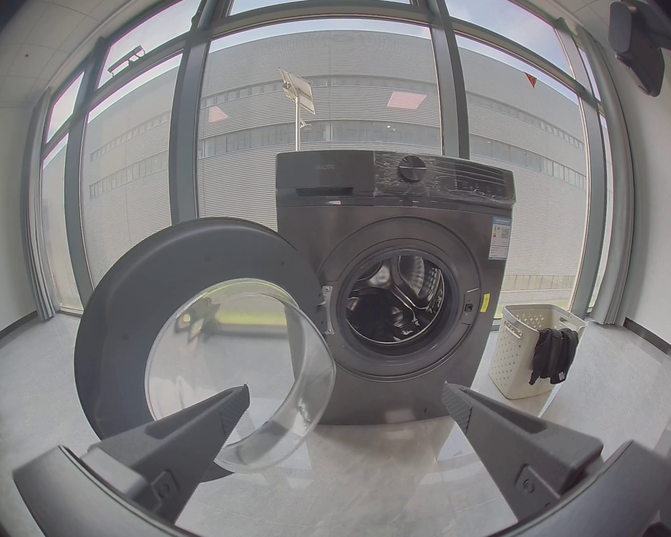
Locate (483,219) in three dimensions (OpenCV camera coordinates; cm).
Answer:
(35.8, -12.5, 43.4)

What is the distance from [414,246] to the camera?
464 millimetres

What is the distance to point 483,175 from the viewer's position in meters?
0.410

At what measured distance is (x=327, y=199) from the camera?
0.438 meters

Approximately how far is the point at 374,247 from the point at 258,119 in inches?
42.28

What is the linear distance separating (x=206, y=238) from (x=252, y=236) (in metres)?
0.070

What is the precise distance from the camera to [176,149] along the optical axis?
2.877 ft

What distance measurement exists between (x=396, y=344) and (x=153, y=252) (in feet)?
2.035

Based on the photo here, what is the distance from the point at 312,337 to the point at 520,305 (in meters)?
0.979

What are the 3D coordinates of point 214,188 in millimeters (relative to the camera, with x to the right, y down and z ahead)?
(-706, -474, 1080)

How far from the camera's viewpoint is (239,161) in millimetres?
1046

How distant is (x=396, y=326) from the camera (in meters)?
0.663

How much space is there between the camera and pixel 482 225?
43.8 cm

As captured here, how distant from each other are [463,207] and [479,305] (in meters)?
0.269

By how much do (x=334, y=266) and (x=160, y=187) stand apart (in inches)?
50.13

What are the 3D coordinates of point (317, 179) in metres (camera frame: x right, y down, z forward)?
(-0.039, -0.188, 0.422)

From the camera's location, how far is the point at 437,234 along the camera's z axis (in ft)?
1.491

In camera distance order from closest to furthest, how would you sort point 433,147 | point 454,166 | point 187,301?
point 187,301
point 454,166
point 433,147

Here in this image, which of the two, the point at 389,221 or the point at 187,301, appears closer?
the point at 187,301

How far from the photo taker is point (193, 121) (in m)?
0.949

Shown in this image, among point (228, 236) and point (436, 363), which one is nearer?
point (228, 236)

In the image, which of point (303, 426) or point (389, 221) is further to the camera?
point (389, 221)

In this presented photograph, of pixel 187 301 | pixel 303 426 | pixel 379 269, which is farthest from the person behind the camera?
pixel 379 269
